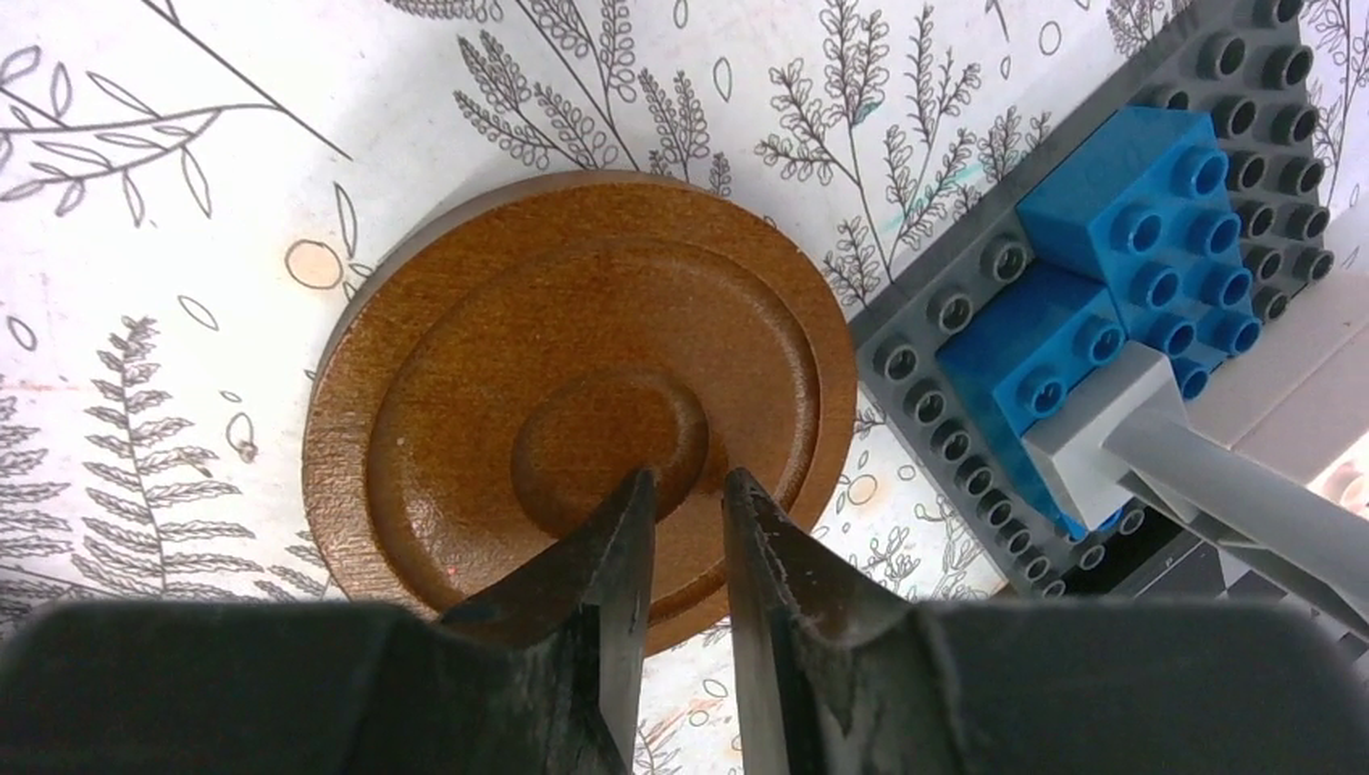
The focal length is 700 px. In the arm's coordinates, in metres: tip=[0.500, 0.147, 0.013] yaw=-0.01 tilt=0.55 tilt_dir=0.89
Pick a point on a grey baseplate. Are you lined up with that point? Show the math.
Grey baseplate: pixel (1185, 73)
Where the gripper would land: (687, 481)
Offset right in the image ≈ 0.116 m
Offset up in the image ≈ 0.078 m
Image right, in the arm's axes = (cos(yaw), sin(yaw)) = (cos(-0.01), sin(-0.01)) = (1.000, -0.010)
Image up, in the arm's axes = (-sin(yaw), cos(yaw)) = (0.010, 1.000)
Move = offset right × image right + offset up × image up = 0.116 × (1.000, -0.010) + 0.078 × (0.010, 1.000) = (0.117, 0.077) m
New position = tip + move = (0.500, 0.147) + (0.117, 0.077) = (0.617, 0.224) m
Distance to move = √(0.117² + 0.077²) = 0.140 m
Lined up (within 0.02 m)? 0.140 ≥ 0.02, so no
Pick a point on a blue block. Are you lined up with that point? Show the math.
Blue block: pixel (1129, 217)
Where the gripper would land: (687, 481)
Offset right in the image ≈ 0.081 m
Offset up in the image ≈ 0.054 m
Image right, in the arm's axes = (cos(yaw), sin(yaw)) = (cos(-0.01), sin(-0.01)) = (1.000, -0.010)
Image up, in the arm's axes = (-sin(yaw), cos(yaw)) = (0.010, 1.000)
Move = offset right × image right + offset up × image up = 0.081 × (1.000, -0.010) + 0.054 × (0.010, 1.000) = (0.082, 0.053) m
New position = tip + move = (0.500, 0.147) + (0.082, 0.053) = (0.582, 0.200) m
Distance to move = √(0.082² + 0.053²) = 0.098 m
Lined up (within 0.02 m)? 0.098 ≥ 0.02, so no
